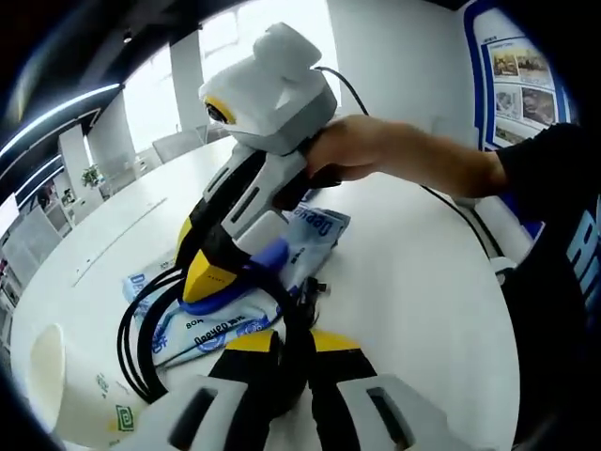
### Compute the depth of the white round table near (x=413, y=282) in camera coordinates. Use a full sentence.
Along the camera's viewing axis, the white round table near (x=413, y=282) is 0.151 m out.

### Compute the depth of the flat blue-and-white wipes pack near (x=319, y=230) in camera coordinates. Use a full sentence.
Along the camera's viewing axis, the flat blue-and-white wipes pack near (x=319, y=230) is 0.186 m out.

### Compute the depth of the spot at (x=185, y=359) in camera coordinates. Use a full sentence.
Along the camera's viewing axis, the spot at (x=185, y=359) is 0.108 m out.

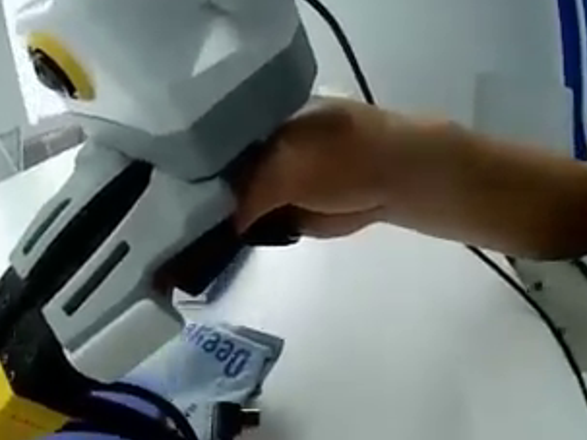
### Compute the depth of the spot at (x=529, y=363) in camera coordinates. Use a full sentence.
Along the camera's viewing axis, the spot at (x=529, y=363) is 0.206 m out.

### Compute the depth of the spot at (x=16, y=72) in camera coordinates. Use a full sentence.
Along the camera's viewing axis, the spot at (x=16, y=72) is 2.226 m out.

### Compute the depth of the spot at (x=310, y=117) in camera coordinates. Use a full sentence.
Along the camera's viewing axis, the spot at (x=310, y=117) is 0.135 m out.

